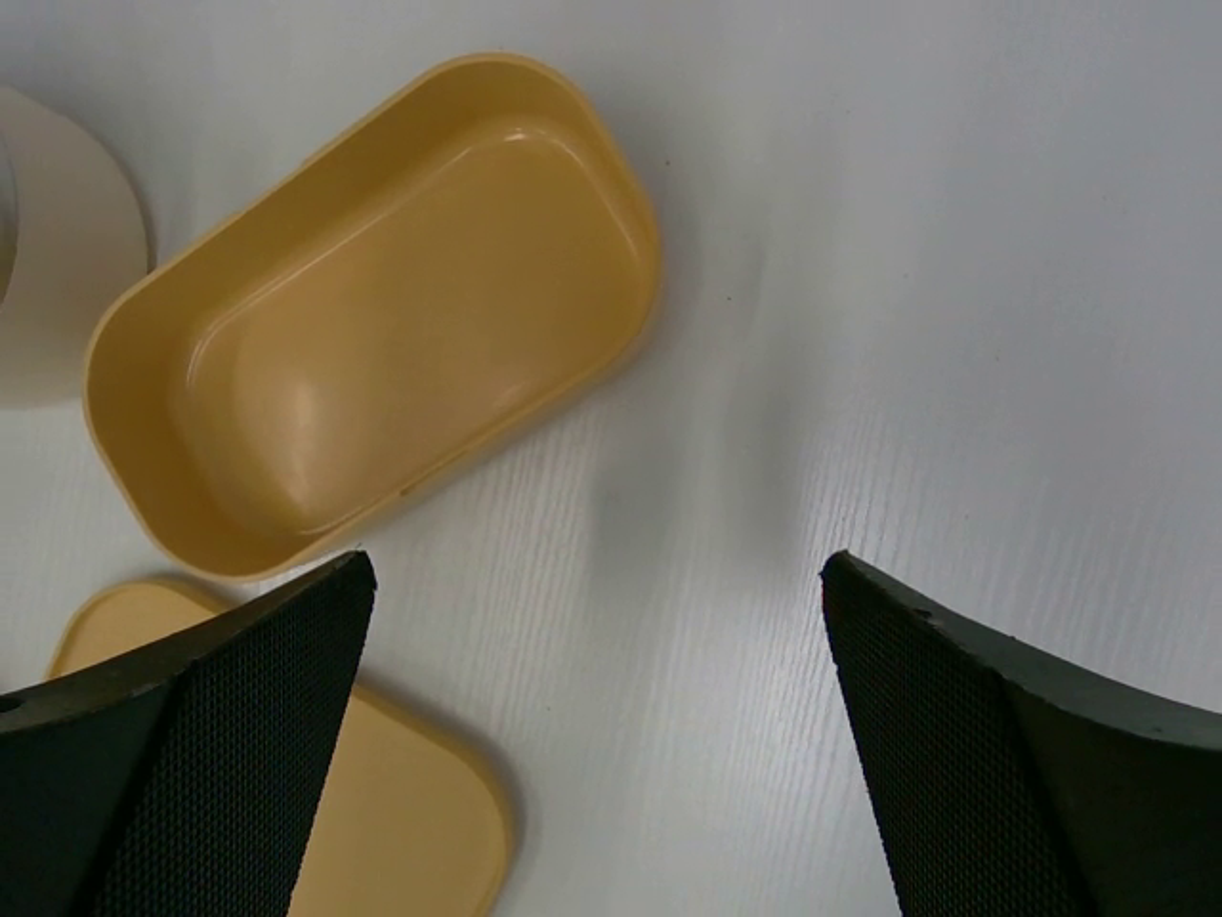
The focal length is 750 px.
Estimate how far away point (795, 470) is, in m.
0.25
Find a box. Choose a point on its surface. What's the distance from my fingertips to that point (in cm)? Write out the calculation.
Where the fingertips would meet: at (592, 566), depth ≈ 14.9 cm
Box: at (382, 325), depth ≈ 26.2 cm
Forward = object depth - fingertip depth = 26.2 - 14.9 = 11.3 cm
Right of the fingertips ≈ -7.6 cm
Down from the fingertips ≈ -6.9 cm
Total distance = √(forward² + right² + down²) = √(11.3² + (-7.6)² + (-6.9)²) = 15.3 cm
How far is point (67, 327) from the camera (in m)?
0.24
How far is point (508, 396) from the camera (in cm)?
25.7
